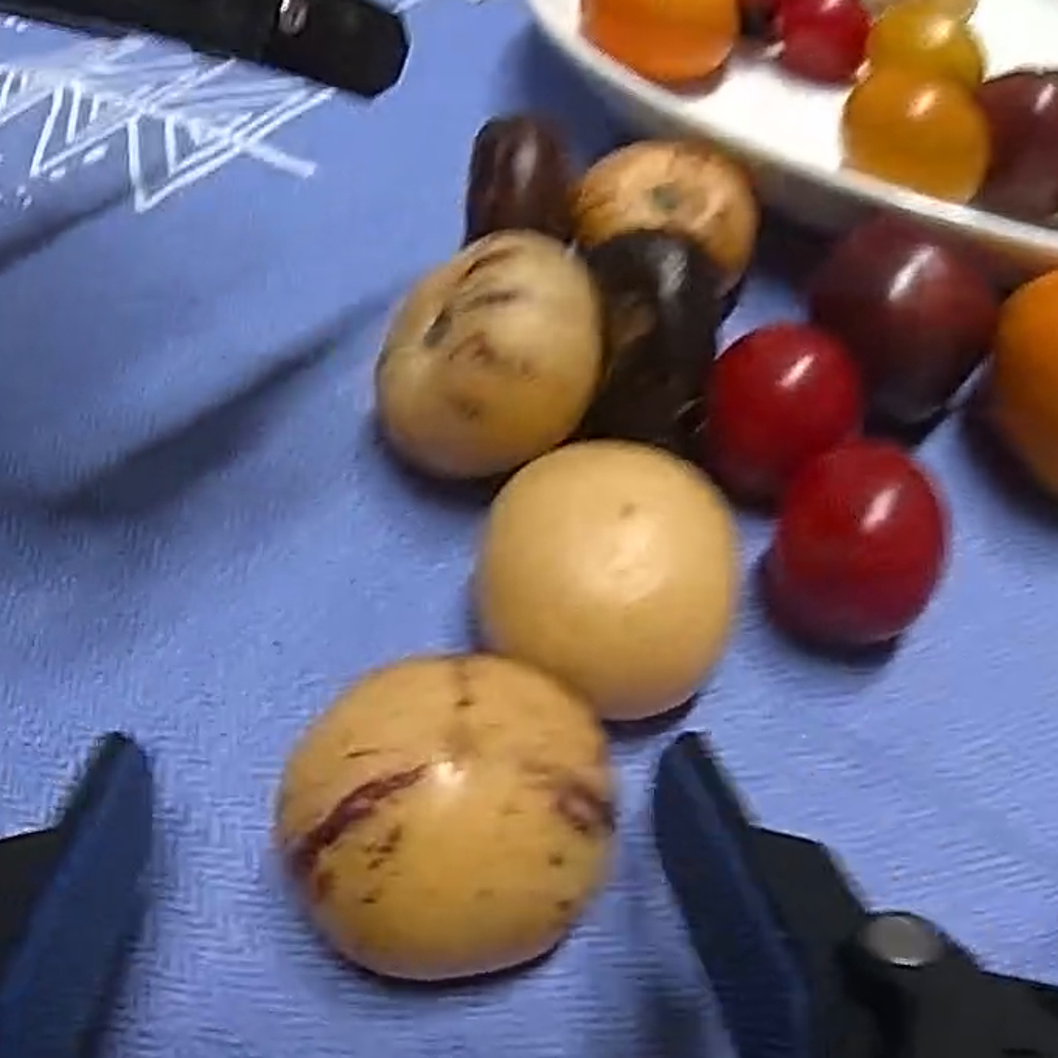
Would the dark brown fruit seen at (521,180) need a longer hook than the small tan fruit seen at (443,811) to pull it in to the camera?
yes
Picture a shutter sliding up over the image from the bottom. Which gets covered first: the small tan fruit seen at (443,811) or the dark brown fruit seen at (521,180)?
the small tan fruit
Dragging both straight at the camera, does the small tan fruit seen at (443,811) reach it before the dark brown fruit seen at (521,180)?
yes
